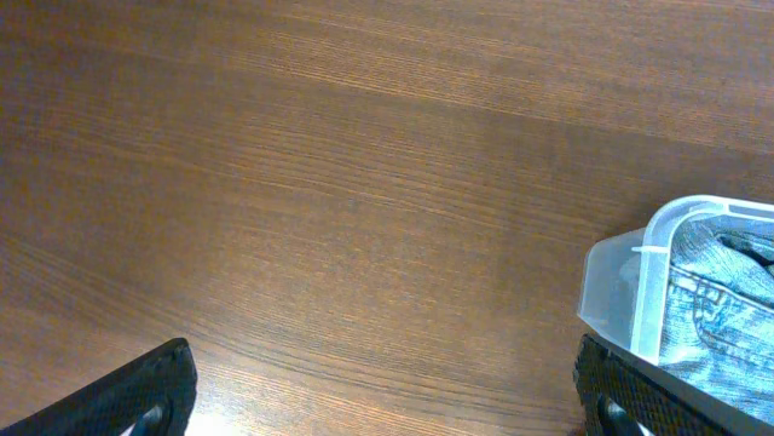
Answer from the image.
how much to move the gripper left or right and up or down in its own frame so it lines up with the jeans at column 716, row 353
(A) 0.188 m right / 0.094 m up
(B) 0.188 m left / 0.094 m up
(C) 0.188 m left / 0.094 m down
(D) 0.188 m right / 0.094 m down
D
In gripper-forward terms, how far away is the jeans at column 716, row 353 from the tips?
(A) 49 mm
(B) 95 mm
B
